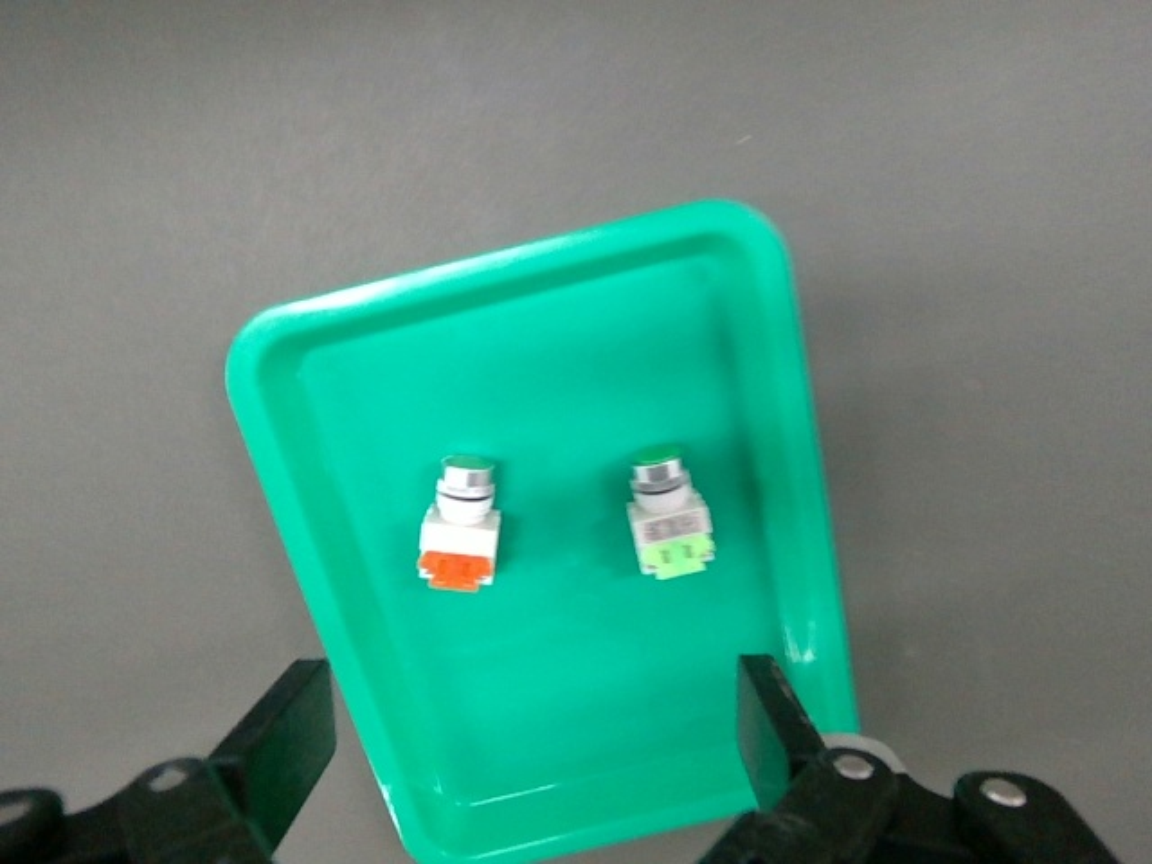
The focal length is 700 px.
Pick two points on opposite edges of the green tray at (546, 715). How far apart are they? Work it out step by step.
Real size: about 26.1 cm
Edge pixels: (311, 606), (821, 482)
Apparent size = sqrt((821 - 311)^2 + (606 - 482)^2) = 525 px
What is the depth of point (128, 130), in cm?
31.3
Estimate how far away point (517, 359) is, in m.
0.35
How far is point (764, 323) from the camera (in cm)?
32.6
